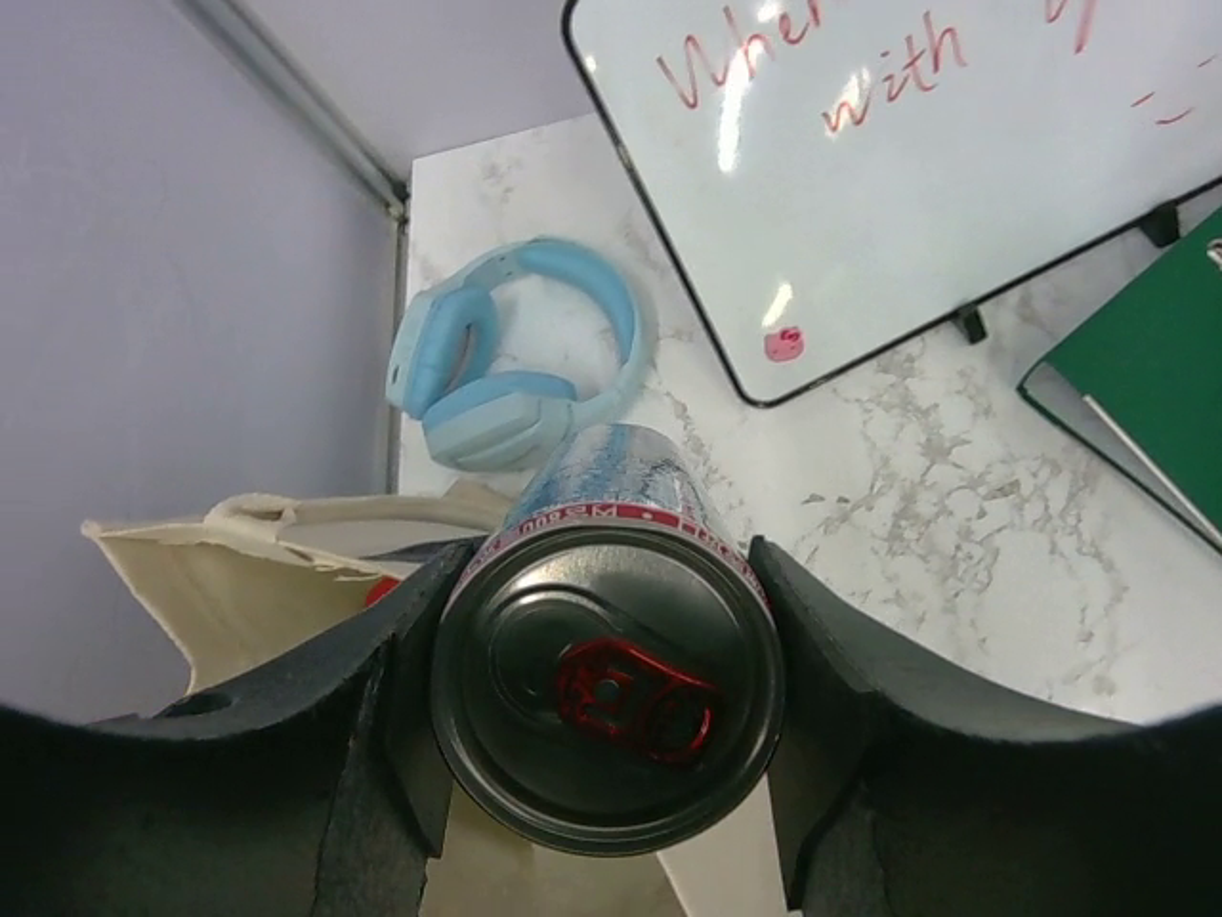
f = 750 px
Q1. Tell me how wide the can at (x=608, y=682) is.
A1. about 5.2 cm

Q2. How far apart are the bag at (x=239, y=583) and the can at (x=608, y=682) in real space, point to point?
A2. about 30.3 cm

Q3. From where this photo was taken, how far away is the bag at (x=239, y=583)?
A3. about 34.9 cm

